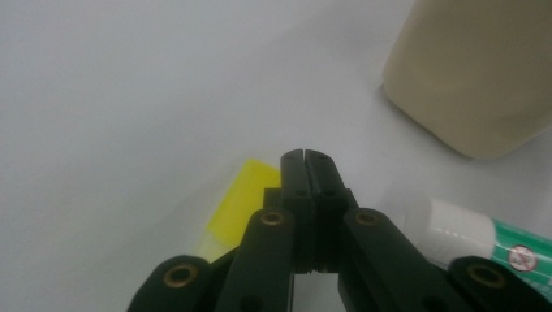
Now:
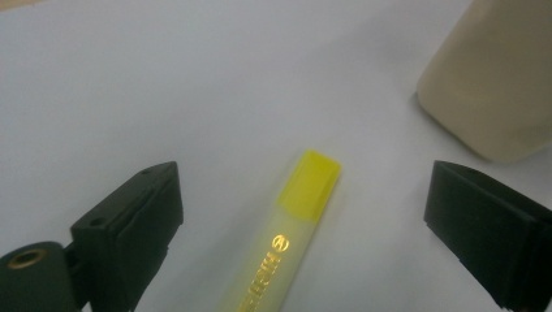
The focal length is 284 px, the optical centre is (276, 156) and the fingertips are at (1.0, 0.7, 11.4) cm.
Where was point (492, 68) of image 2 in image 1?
[461, 47]
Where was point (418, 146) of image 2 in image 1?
[386, 145]
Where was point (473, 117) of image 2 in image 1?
[445, 108]
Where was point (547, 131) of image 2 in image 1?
[533, 120]
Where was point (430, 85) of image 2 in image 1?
[394, 73]
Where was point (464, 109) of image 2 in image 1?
[434, 100]
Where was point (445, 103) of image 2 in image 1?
[414, 93]
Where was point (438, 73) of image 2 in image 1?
[401, 59]
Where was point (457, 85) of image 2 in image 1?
[424, 71]
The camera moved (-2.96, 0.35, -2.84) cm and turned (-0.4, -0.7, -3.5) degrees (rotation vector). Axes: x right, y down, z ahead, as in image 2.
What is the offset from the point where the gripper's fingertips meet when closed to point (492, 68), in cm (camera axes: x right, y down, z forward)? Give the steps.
In image 1: (461, 47)
Lens distortion: small
Without the rotation = (461, 47) rotated by (0.4, 0.7, 3.5) degrees = (473, 56)
Shift in x = 473 − 492 = -19 px
Pixels from centre = 473 − 276 = 197 px
Depth = (focal length × move right − pixels from centre × move ahead) ÷ shift = (284 × (-2.96) − 197 × (-2.84)) ÷ (-19) = (-840.64 − (-559.48)) ÷ (-19) = -281.16 ÷ (-19) = 14.8 cm
Right of the camera ≈ 11.4 cm
Down from the camera ≈ -4.7 cm
From the fingertips = (right, down, depth) − fingertips = (11.4, -4.7, 14.8) − (1.0, 0.7, 11.4) = (10.4, -5.4, 3.4) cm
Between the fingers? no
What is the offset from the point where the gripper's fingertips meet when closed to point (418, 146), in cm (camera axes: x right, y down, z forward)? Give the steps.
In image 1: (386, 145)
Lens distortion: small
Without the rotation = (386, 145) rotated by (0.4, 0.7, 3.5) degrees = (391, 150)
Shift in x = 391 − 418 = -27 px
Pixels from centre = 391 − 276 = 115 px
Depth = (focal length × move right − pixels from centre × move ahead) ÷ shift = (284 × (-2.96) − 115 × (-2.84)) ÷ (-27) = (-840.64 − (-326.6)) ÷ (-27) = -514.04 ÷ (-27) = 19.0 cm
Right of the camera = (x − centre x) × depth ÷ focal length = (418 − 276) × 19.0 ÷ 284 = 9.5 cm
Down from the camera = (y − centre y) × depth ÷ focal length = (146 − 156) × 19.0 ÷ 284 = -0.7 cm
From the fingertips = (right, down, depth) − fingertips = (9.5, -0.7, 19.0) − (1.0, 0.7, 11.4) = (8.5, -1.4, 7.6) cm
Between the fingers? no
